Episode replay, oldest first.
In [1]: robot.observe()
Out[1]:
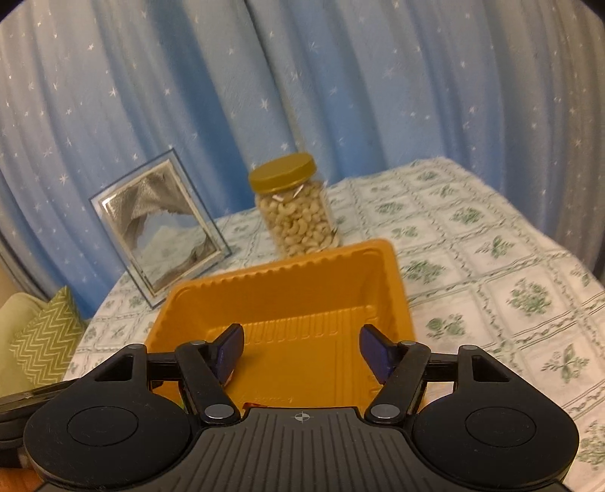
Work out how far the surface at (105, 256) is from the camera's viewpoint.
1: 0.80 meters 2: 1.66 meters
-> 1
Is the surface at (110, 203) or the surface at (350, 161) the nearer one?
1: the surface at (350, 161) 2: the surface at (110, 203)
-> 2
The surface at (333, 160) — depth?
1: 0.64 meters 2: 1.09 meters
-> 1
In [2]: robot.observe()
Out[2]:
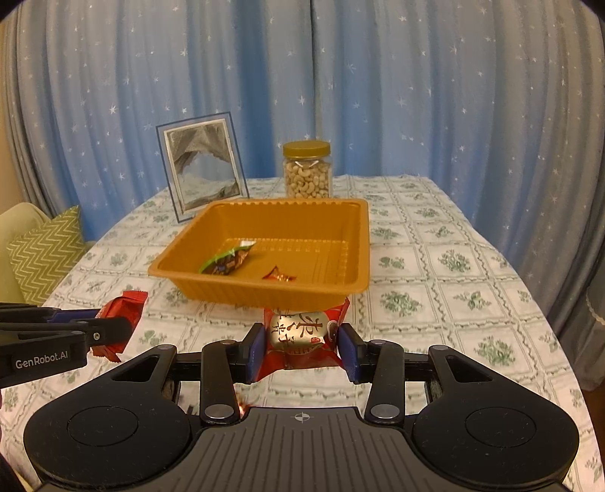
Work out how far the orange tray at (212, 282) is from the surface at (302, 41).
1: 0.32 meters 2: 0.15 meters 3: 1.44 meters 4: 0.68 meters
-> 4
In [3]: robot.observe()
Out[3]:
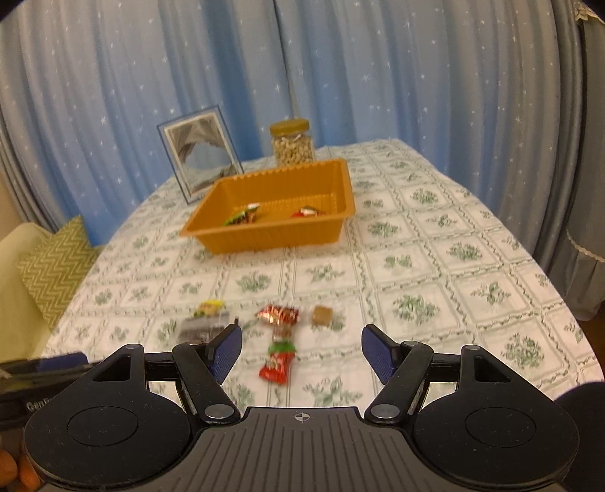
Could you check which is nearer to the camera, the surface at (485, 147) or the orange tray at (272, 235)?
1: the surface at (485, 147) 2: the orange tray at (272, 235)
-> 2
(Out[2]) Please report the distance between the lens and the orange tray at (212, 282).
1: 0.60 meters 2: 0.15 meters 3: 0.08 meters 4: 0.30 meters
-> 4
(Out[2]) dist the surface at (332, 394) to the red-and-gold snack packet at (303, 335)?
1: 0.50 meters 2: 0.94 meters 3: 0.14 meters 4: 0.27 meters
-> 3
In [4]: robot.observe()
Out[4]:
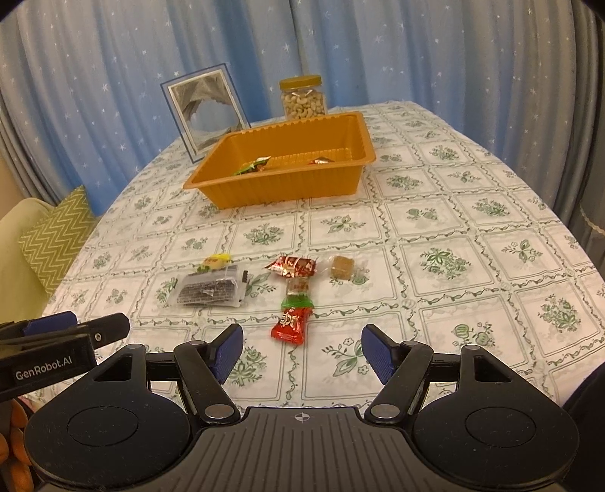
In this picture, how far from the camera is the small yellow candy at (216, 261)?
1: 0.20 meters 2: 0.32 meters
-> 2
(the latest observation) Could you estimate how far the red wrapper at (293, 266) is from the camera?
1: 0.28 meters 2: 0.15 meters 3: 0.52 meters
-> 1
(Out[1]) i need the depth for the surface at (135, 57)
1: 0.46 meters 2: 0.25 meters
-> 1
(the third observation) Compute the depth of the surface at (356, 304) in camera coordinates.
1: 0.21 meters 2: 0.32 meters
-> 2
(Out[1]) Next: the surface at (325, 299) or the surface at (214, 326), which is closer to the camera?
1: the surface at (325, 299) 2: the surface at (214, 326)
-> 1
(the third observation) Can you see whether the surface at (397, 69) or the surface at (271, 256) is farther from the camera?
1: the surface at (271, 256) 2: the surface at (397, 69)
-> 2
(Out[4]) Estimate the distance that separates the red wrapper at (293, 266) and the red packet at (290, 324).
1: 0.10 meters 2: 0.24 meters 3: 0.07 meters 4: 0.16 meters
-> 3
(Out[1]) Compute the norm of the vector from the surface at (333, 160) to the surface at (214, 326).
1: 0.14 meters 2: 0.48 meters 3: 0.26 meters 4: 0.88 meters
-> 2
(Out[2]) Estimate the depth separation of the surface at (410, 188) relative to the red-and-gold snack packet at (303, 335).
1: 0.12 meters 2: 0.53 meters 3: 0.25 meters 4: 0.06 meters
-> 2
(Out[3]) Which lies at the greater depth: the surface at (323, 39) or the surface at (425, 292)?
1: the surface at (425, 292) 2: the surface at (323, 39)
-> 2
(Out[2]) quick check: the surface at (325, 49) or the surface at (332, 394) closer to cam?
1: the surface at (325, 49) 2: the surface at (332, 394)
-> 2
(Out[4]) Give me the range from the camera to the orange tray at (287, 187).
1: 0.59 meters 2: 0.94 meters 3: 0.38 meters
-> 3
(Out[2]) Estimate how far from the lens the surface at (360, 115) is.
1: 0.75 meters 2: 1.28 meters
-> 1
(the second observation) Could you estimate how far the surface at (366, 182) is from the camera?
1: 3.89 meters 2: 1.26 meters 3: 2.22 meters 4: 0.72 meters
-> 4
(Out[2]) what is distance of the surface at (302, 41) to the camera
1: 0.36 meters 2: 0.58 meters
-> 2
